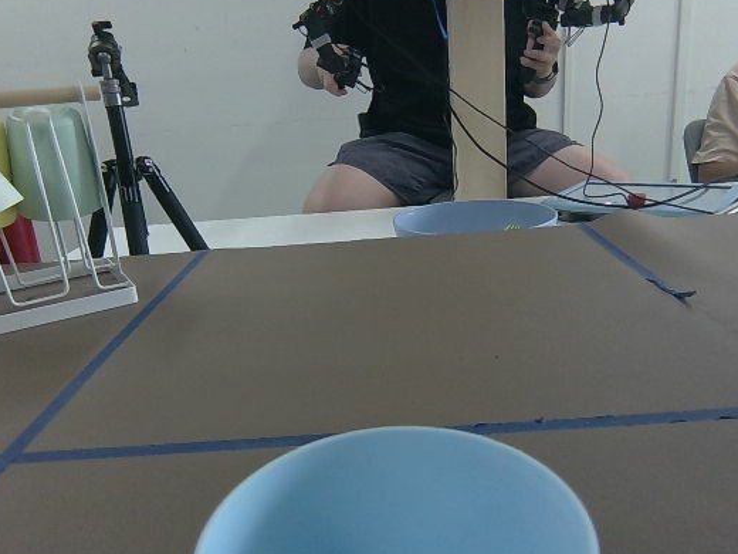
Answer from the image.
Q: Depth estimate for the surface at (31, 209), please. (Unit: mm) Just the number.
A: 542
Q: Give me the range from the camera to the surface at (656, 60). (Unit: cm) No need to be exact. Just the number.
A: 241
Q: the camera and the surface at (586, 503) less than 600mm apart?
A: yes
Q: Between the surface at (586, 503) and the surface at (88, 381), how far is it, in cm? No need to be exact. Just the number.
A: 30
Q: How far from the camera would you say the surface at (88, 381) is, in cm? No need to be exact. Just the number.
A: 40
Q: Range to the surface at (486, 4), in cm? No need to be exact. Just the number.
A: 117
